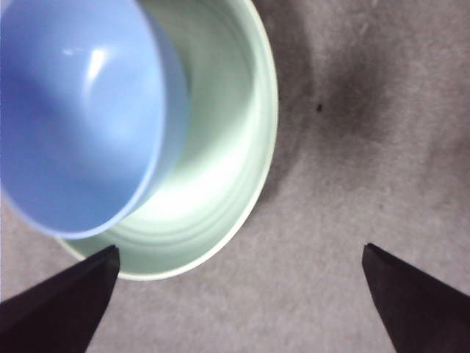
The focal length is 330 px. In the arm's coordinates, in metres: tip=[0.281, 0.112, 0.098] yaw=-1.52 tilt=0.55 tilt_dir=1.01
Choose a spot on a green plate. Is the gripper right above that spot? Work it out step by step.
Green plate: at (235, 132)
Spot straight below the gripper: (298, 221)
Offset right in the image ≈ -0.038 m
Offset up in the image ≈ 0.050 m
Image right, in the arm's axes = (cos(yaw), sin(yaw)) = (cos(-1.52), sin(-1.52)) = (0.051, -0.999)
Image up, in the arm's axes = (-sin(yaw), cos(yaw)) = (0.999, 0.051)
Move = offset right * image right + offset up * image up = -0.038 * (0.051, -0.999) + 0.050 * (0.999, 0.051) = (0.048, 0.041) m
New position = tip + move = (0.281, 0.112) + (0.048, 0.041) = (0.329, 0.153) m
Length of the move = sqrt(0.048^2 + 0.041^2) = 0.063 m
Lined up (within 0.02 m)? 0.063 >= 0.02, so no
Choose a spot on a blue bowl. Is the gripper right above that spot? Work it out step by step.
Blue bowl: at (74, 110)
Spot straight below the gripper: (298, 221)
Offset right in the image ≈ -0.157 m
Offset up in the image ≈ 0.066 m
Image right, in the arm's axes = (cos(yaw), sin(yaw)) = (cos(-1.52), sin(-1.52)) = (0.051, -0.999)
Image up, in the arm's axes = (-sin(yaw), cos(yaw)) = (0.999, 0.051)
Move = offset right * image right + offset up * image up = -0.157 * (0.051, -0.999) + 0.066 * (0.999, 0.051) = (0.058, 0.160) m
New position = tip + move = (0.281, 0.112) + (0.058, 0.160) = (0.339, 0.272) m
Length of the move = sqrt(0.058^2 + 0.160^2) = 0.170 m
Lined up (within 0.02 m)? 0.170 >= 0.02, so no
